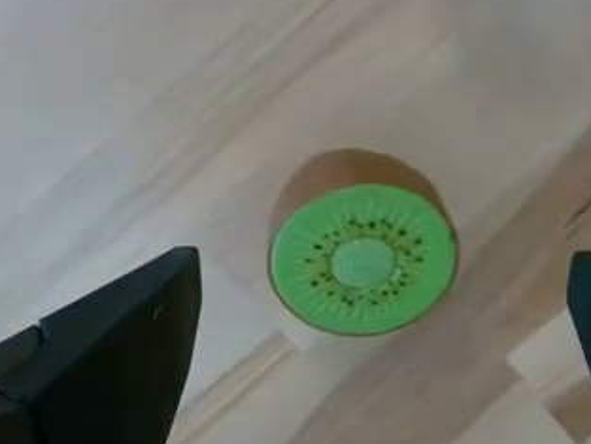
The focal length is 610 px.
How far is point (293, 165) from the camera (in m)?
0.185
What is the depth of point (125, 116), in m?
0.177
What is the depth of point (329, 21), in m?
0.179
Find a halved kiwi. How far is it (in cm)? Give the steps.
Pixel: (363, 261)
Opposite edges: (270, 243), (455, 243)
Span in pixels = 455 − 270 = 185 px
Actual span ≈ 4.7 cm
Depth = focal length × actual span / span in pixels = 610 × 4.7 / 185 = 15.5 cm
